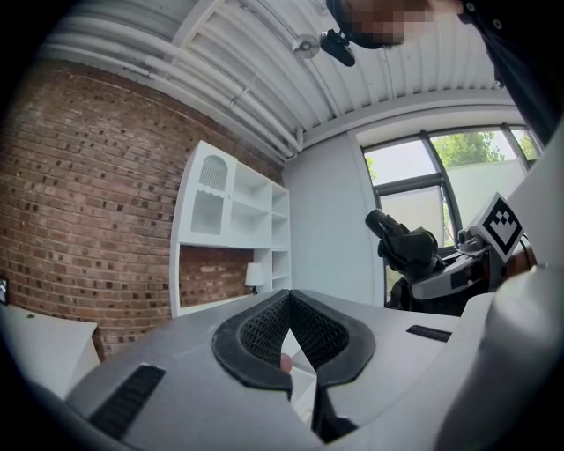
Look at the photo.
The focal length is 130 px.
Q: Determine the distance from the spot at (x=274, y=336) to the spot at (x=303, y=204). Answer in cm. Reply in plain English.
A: 161.3 centimeters
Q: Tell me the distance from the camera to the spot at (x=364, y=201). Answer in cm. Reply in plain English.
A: Estimated at 124.4 centimeters.
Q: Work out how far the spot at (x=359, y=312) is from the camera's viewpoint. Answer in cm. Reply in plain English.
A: About 6.7 centimeters.
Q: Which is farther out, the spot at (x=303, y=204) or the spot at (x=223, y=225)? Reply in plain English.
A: The more distant is the spot at (x=303, y=204).
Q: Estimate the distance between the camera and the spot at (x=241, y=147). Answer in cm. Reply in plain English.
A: Its depth is about 138.9 centimeters.
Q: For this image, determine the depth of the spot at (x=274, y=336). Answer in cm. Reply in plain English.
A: Approximately 8.0 centimeters.
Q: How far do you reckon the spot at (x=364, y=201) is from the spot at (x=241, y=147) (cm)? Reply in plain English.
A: Just about 148.3 centimeters.
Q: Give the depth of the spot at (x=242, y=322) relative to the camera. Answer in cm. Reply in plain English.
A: Roughly 6.2 centimeters.
